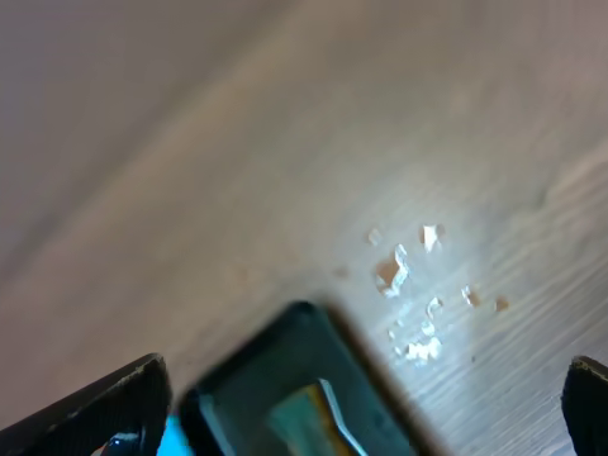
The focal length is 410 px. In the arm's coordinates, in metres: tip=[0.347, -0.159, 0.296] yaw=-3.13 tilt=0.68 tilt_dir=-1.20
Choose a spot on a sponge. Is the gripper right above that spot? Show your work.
Sponge: at (312, 412)
Where the gripper would land: (457, 326)
Gap right in the picture ≈ -0.144 m
Gap up in the picture ≈ -0.085 m
Picture right, in the arm's axes = (cos(yaw), sin(yaw)) = (cos(-3.13), sin(-3.13)) = (-1.000, -0.012)
Picture up, in the arm's axes = (-sin(yaw), cos(yaw)) = (0.012, -1.000)
Move = gap right × picture right + gap up × picture up = -0.144 × (-1.000, -0.012) + (-0.085) × (0.012, -1.000) = (0.143, 0.087) m
Goal = tip + move = (0.347, -0.159) + (0.143, 0.087) = (0.490, -0.072) m
Distance to move = √(0.143² + 0.087²) = 0.167 m
Lined up (within 0.02 m)? 0.167 ≥ 0.02, so no
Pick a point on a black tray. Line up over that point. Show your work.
Black tray: at (248, 373)
Where the gripper would land: (457, 326)
Gap right in the picture ≈ -0.218 m
Gap up in the picture ≈ -0.051 m
Picture right, in the arm's axes = (cos(yaw), sin(yaw)) = (cos(-3.13), sin(-3.13)) = (-1.000, -0.012)
Picture up, in the arm's axes = (-sin(yaw), cos(yaw)) = (0.012, -1.000)
Move = gap right × picture right + gap up × picture up = -0.218 × (-1.000, -0.012) + (-0.051) × (0.012, -1.000) = (0.217, 0.054) m
Goal = tip + move = (0.347, -0.159) + (0.217, 0.054) = (0.564, -0.105) m
Distance to move = √(0.217² + 0.054²) = 0.224 m
Lined up to begin with (within 0.02 m)? 0.224 ≥ 0.02, so no
